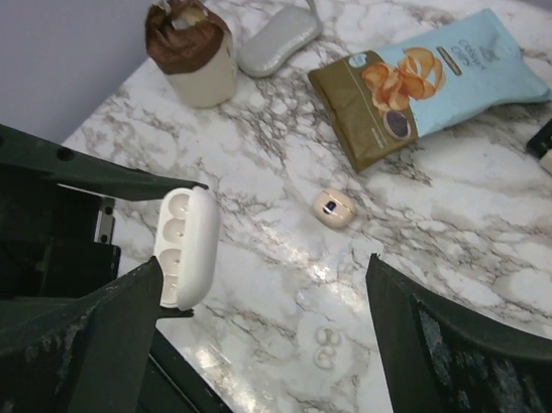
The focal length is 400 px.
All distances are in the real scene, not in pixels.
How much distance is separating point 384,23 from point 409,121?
22.8 cm

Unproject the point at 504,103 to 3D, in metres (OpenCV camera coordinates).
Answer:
(0.288, -0.131, 0.497)

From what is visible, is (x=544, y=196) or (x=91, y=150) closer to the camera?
(x=544, y=196)

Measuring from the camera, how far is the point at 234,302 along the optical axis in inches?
20.33

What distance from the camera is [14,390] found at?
0.217 feet

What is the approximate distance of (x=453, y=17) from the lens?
0.618m

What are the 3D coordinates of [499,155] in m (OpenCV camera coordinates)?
(0.291, -0.066, 0.513)

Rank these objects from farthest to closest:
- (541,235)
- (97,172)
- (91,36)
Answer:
(91,36), (541,235), (97,172)

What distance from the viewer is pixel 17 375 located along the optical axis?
0.219ft

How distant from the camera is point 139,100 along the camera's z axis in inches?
27.73

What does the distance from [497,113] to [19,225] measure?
56.3 centimetres

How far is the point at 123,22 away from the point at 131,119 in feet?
0.580

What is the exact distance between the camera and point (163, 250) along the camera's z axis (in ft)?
0.699

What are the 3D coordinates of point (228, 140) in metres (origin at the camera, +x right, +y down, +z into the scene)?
(-0.074, -0.103, 0.623)

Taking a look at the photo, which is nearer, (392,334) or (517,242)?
(392,334)

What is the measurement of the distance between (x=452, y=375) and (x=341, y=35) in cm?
66.3

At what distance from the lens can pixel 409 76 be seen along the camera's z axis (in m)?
0.540

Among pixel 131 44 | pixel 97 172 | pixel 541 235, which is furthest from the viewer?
pixel 131 44

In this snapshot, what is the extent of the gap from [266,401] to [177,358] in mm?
130

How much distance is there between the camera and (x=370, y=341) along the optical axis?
458 mm

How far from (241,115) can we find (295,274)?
276 millimetres

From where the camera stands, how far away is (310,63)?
2.120 ft

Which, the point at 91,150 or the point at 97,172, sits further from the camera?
the point at 91,150
